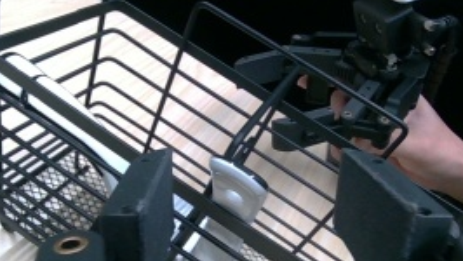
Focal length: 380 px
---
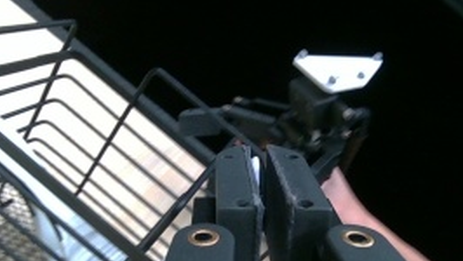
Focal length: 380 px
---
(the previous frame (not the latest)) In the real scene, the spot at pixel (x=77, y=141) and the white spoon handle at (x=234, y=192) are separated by 8.0 cm, point to point.
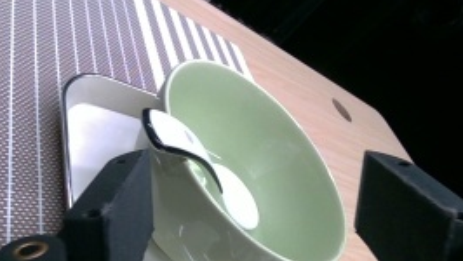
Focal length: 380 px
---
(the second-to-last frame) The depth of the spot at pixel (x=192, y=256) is 6.4 cm.
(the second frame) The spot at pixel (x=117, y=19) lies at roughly 129.7 cm from the camera.
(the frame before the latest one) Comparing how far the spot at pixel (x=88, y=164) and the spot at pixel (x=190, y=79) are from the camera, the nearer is the spot at pixel (x=88, y=164).
